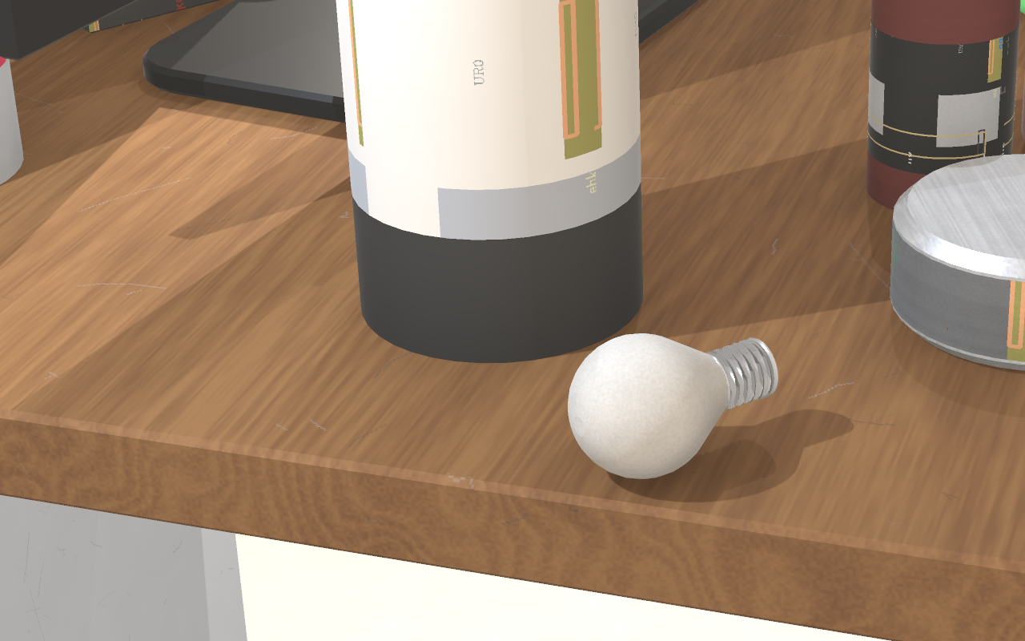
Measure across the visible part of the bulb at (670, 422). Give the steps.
Actual size ≈ 3.4 cm
Edge pixels: (669, 472), (674, 341)
Apparent size = √((674 − 669)² + (472 − 341)²) = 131 px
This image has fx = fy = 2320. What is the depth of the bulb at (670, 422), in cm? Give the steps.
Distance from the camera = focal length × actual size / apparent size = 2320 × 3.4 / 131 = 60.2 cm
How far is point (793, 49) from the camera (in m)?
0.906
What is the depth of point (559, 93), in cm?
64.9
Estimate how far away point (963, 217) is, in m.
0.676
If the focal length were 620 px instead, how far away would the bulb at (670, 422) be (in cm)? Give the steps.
Distance from the camera = focal length × actual size / apparent size = 620 × 3.4 / 131 = 16.1 cm
